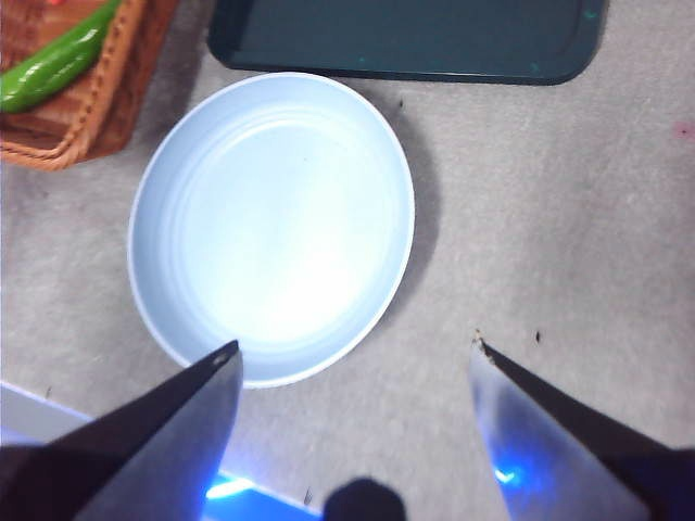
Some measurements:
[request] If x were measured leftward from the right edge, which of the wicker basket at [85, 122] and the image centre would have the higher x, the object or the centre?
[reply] the object
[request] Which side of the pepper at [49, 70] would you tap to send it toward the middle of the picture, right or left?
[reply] left
